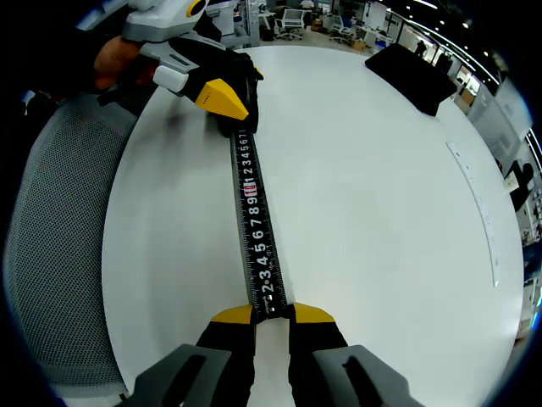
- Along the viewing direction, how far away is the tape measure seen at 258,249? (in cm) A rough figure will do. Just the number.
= 12
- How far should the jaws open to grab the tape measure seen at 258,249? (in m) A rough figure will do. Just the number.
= 0.02
